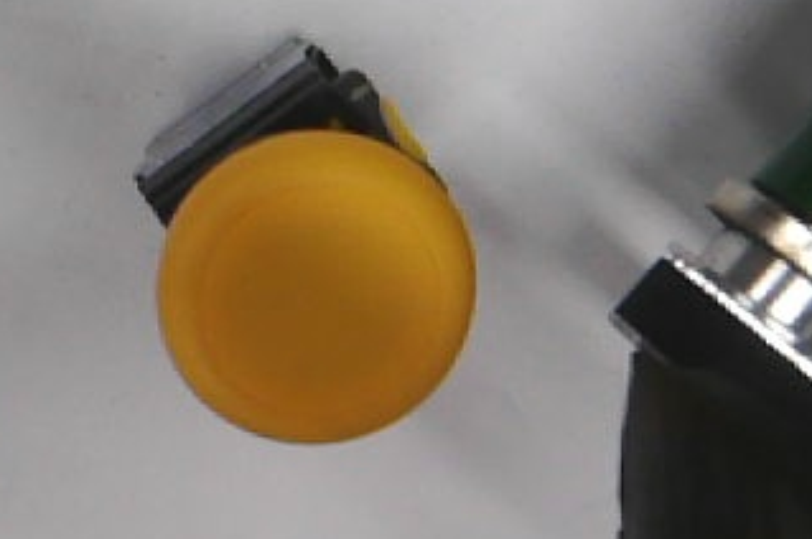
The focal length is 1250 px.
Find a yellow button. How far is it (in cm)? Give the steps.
Pixel: (316, 255)
Opposite edges: (159, 287), (474, 287)
Apparent size = 474 − 159 = 315 px
Actual size ≈ 3.7 cm
Distance from the camera = focal length × actual size ÷ apparent size = 1250 × 3.7 ÷ 315 = 14.7 cm
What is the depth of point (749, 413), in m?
0.10
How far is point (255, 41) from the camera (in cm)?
21.4
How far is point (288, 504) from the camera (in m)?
0.23
